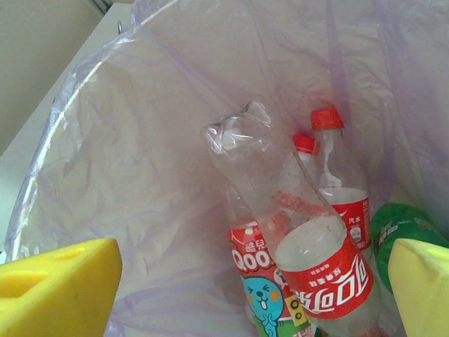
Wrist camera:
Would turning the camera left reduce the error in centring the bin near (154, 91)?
yes

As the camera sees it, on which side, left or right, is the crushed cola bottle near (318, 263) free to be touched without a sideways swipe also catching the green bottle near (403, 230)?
left

